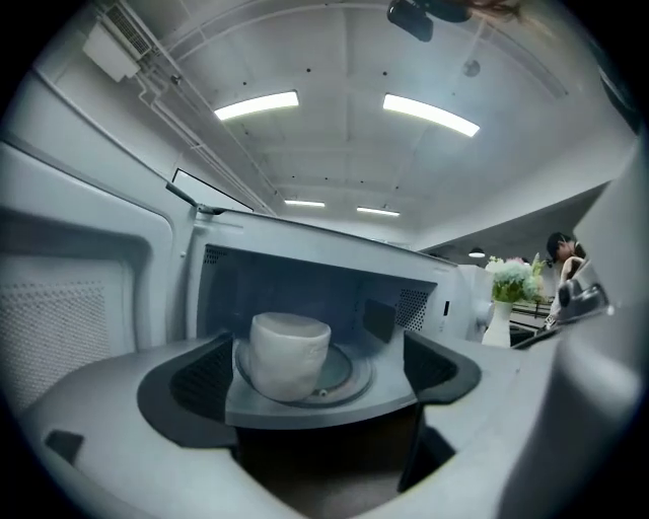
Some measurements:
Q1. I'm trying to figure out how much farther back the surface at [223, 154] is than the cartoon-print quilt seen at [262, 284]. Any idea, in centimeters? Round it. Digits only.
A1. no cartoon-print quilt in view

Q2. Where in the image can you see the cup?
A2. [290, 353]

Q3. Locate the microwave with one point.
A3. [335, 253]

